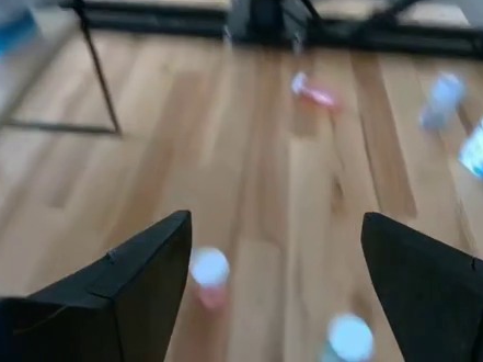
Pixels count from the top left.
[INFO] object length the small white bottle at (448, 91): 7 cm
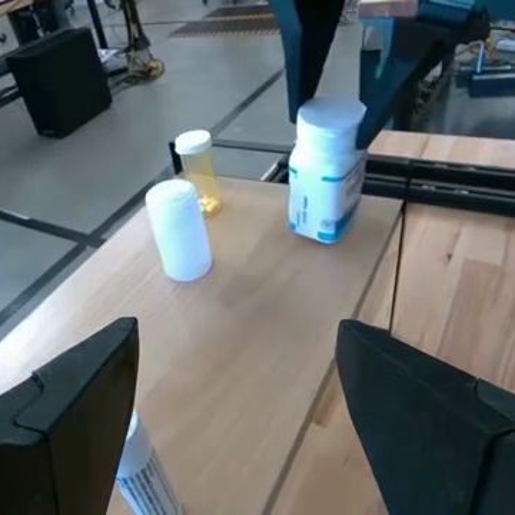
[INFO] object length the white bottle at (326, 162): 9 cm
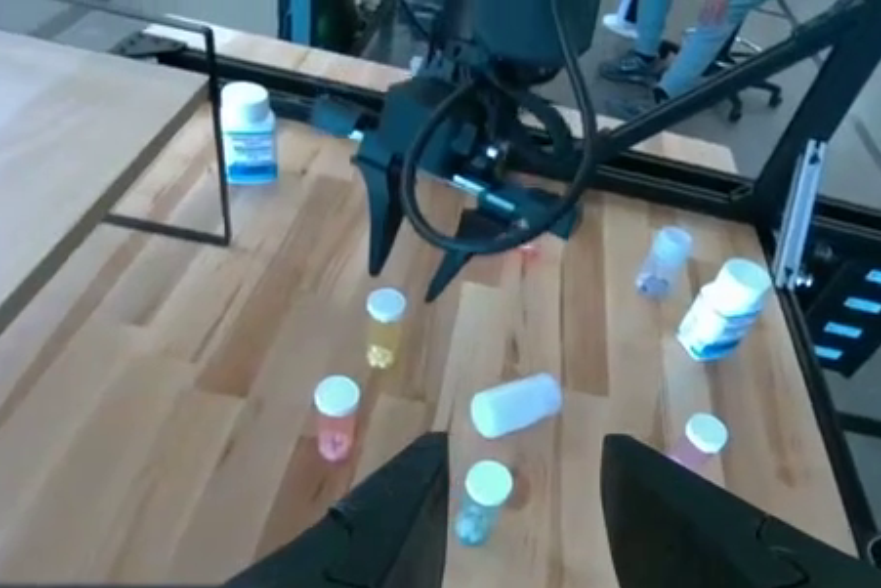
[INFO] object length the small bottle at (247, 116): 9 cm
